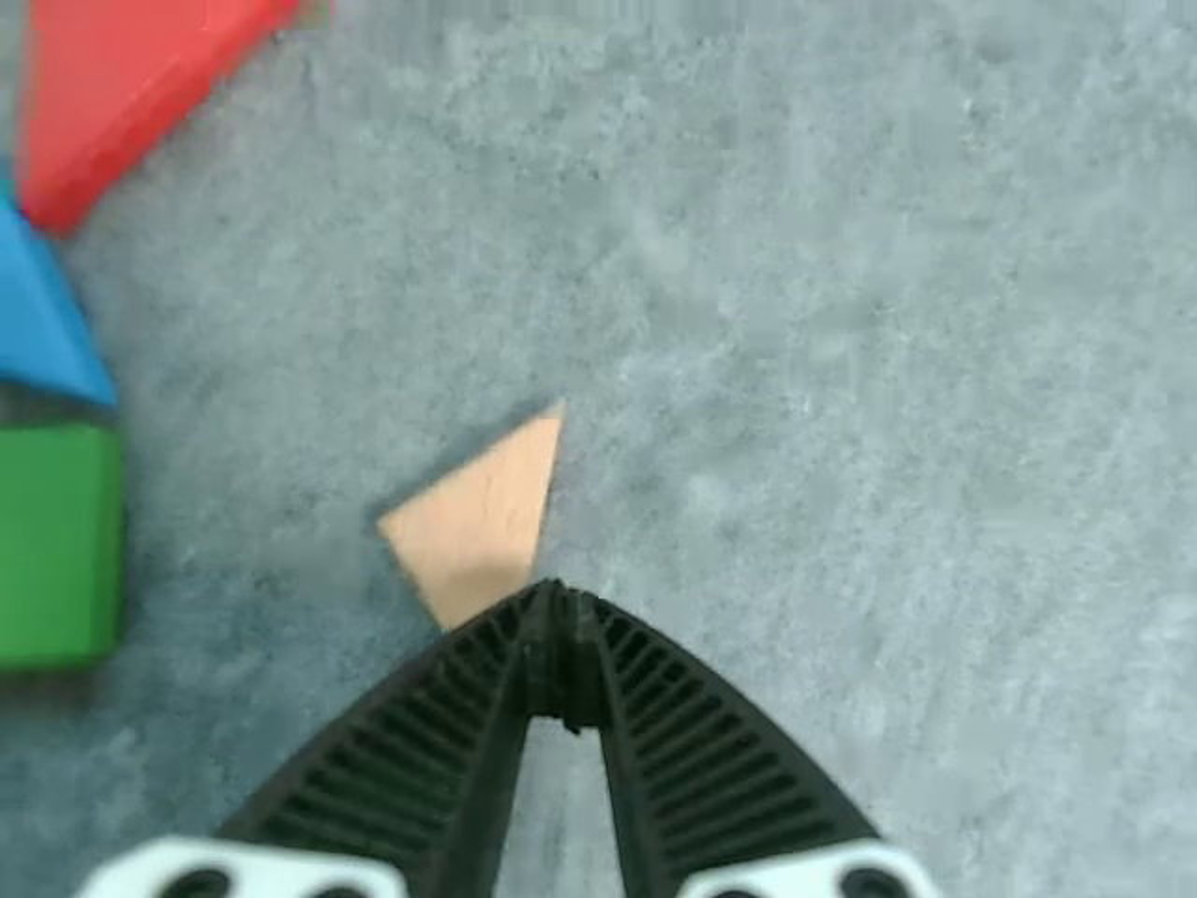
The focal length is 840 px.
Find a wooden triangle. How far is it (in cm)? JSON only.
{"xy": [483, 515], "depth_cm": 13.0}
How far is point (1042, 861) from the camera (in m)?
0.13
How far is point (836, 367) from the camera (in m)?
0.14
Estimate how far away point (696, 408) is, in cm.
14.2
